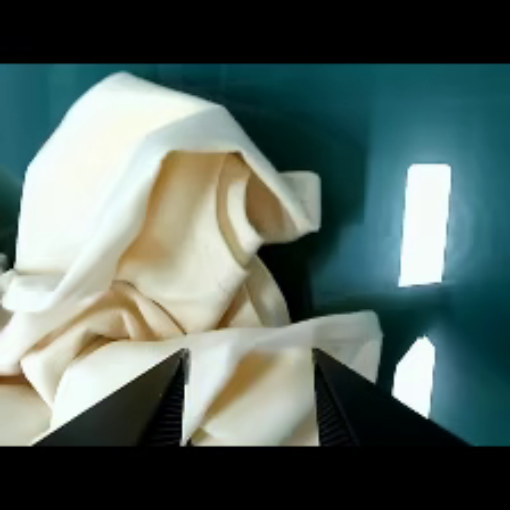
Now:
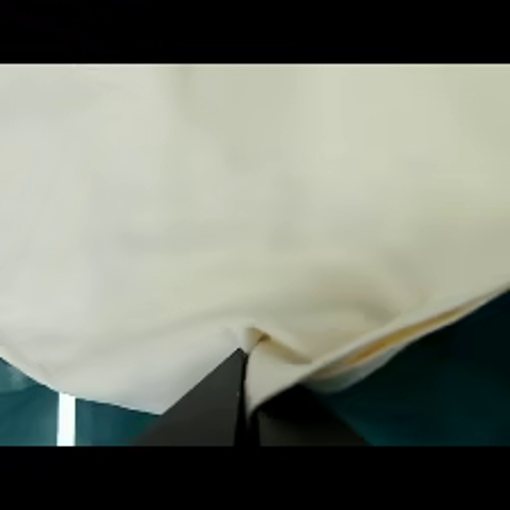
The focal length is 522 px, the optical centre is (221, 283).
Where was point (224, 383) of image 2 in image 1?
on the gripper
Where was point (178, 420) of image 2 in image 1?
on the gripper
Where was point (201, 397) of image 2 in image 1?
on the gripper
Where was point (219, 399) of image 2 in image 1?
on the gripper
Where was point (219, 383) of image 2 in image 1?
on the gripper
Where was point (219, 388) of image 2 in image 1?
on the gripper
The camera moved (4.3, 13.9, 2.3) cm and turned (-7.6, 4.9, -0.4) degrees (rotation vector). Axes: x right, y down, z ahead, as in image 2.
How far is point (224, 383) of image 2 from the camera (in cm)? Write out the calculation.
Same point in image 1: it moves with the camera, so can't triangulate
Estimated depth ≈ 13.7 cm
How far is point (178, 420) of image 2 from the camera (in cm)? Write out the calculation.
Same point in image 1: it moves with the camera, so can't triangulate
Estimated depth ≈ 11.6 cm
